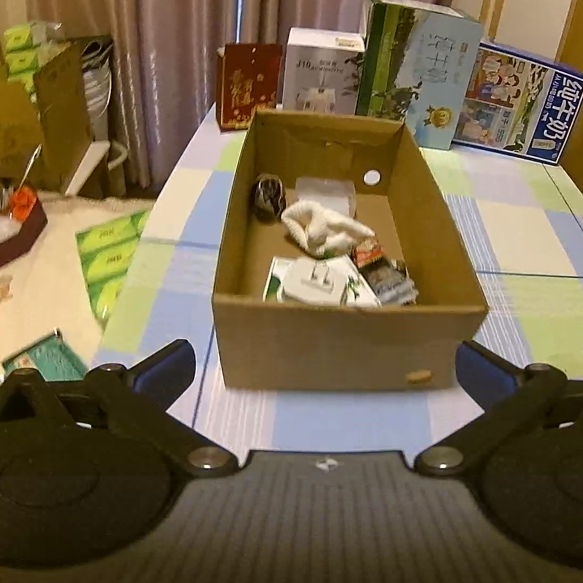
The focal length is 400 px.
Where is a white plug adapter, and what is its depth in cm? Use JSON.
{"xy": [316, 280], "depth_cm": 38.3}
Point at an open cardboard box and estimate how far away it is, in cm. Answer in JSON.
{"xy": [348, 340], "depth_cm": 30.3}
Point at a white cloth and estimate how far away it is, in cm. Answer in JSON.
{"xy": [323, 228], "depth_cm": 47.4}
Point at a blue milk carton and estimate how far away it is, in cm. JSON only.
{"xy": [523, 105], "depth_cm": 71.9}
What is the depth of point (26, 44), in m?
0.902
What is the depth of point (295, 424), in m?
0.333
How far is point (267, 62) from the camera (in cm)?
64.1
